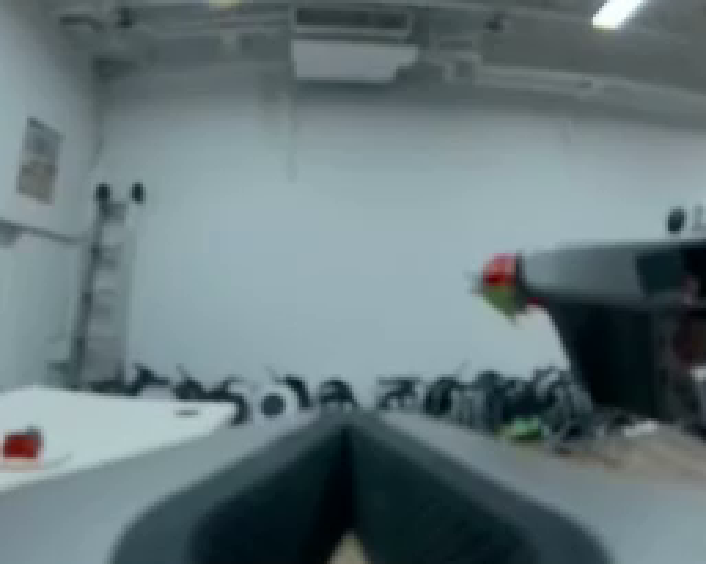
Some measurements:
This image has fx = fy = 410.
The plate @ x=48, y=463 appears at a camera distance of 0.59 m.
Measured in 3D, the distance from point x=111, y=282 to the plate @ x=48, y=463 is 3.00 m.
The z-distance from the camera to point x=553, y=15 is 2.46 m.
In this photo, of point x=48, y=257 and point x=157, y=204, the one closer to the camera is point x=48, y=257.
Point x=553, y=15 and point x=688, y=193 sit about 2.73 m from each other.
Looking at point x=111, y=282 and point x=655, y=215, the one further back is point x=655, y=215.
